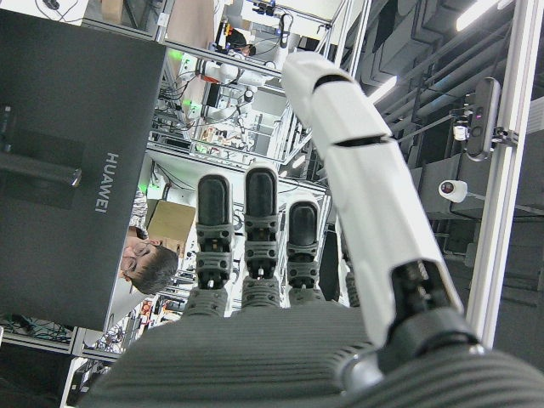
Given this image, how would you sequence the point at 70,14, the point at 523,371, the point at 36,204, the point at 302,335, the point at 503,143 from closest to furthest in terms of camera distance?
the point at 523,371 → the point at 302,335 → the point at 503,143 → the point at 36,204 → the point at 70,14

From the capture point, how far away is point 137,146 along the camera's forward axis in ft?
2.277

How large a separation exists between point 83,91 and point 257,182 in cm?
61.4

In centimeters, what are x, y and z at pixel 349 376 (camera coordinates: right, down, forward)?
(1.7, 3.8, 8.8)

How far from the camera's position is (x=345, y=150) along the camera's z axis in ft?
0.349

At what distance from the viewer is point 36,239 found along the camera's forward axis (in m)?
0.682

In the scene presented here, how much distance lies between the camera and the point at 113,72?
0.692 meters

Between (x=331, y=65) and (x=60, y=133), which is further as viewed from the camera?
(x=60, y=133)

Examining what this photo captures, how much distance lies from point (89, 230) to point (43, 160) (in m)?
0.146

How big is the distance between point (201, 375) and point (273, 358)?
0.018m

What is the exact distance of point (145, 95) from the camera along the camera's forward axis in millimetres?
696

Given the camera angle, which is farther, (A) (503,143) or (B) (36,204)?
(B) (36,204)

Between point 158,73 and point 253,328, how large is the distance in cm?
67.7

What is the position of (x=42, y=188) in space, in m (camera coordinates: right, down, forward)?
(-0.401, -0.032, 0.682)

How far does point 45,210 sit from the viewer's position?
683 mm

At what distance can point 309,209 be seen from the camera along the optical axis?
213mm

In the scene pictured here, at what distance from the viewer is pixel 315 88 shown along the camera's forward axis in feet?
0.395

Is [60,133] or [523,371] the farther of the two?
[60,133]

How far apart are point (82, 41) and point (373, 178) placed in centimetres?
74.8

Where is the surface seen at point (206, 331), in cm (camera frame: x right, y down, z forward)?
(-1.8, 3.4, 10.6)

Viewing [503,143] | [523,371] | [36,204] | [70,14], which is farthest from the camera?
[70,14]

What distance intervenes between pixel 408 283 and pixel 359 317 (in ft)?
0.097

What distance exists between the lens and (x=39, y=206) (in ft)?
2.237
